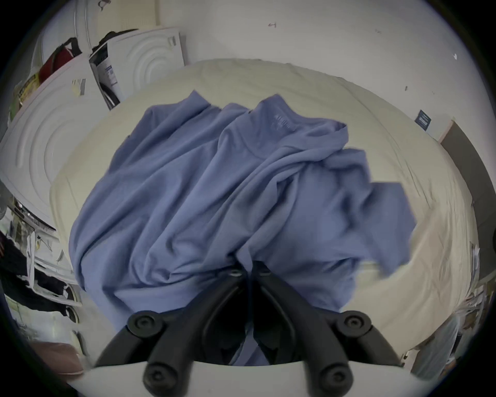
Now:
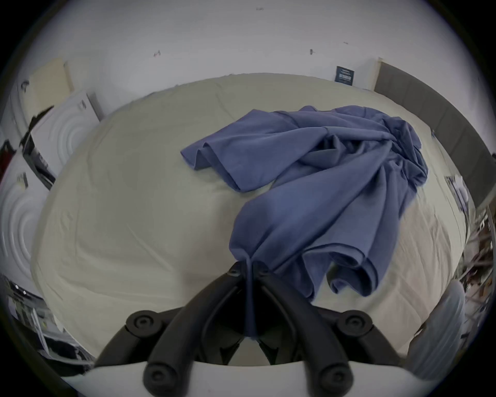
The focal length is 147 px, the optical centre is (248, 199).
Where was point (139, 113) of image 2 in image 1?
[275, 74]
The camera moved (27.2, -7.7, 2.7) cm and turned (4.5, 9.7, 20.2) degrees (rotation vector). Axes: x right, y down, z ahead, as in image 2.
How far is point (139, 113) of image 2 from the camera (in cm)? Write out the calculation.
Same point in image 1: (275, 74)
Lens distortion: too large to triangulate
Depth by eye ≈ 37.4 cm
